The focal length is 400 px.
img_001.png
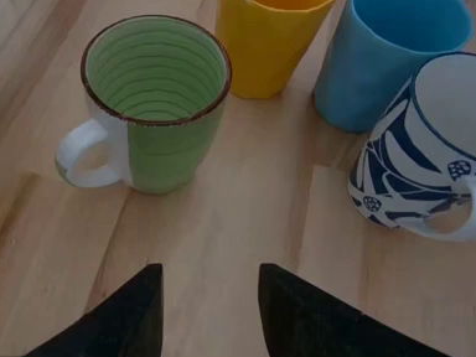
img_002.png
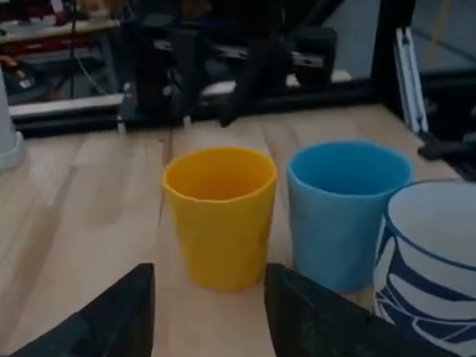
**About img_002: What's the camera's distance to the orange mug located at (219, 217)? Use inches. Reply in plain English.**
Maybe 11.3 in.

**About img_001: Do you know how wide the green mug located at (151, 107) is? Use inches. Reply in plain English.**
About 3.1 in, judging by the image.

